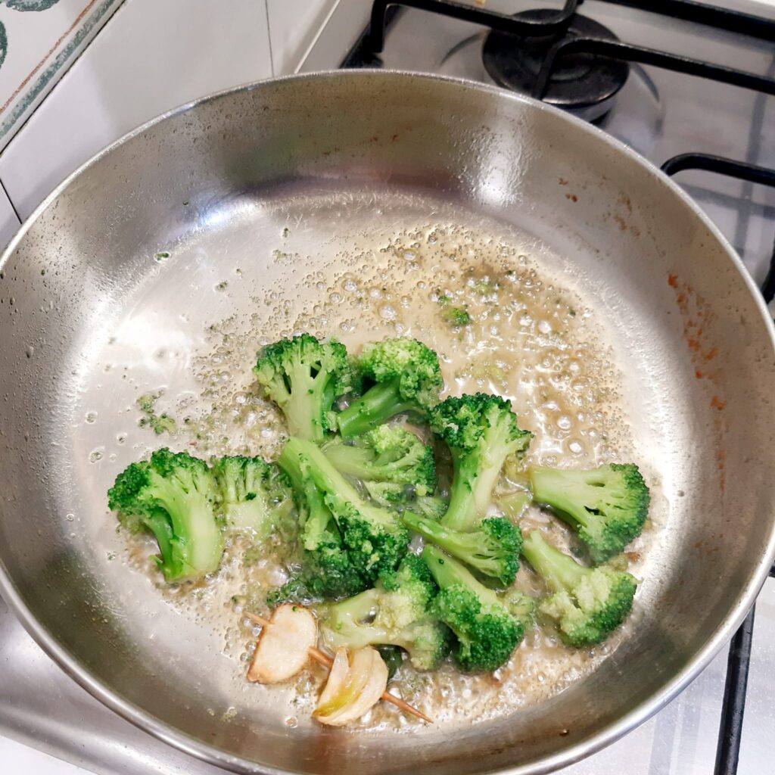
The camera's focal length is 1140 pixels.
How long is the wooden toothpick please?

approximately 6.6 cm

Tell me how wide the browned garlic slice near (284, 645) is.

approximately 1.7 cm

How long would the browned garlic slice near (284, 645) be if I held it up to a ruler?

approximately 2.7 cm

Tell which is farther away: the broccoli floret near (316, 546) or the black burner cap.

the black burner cap

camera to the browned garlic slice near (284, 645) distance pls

approximately 34.6 cm

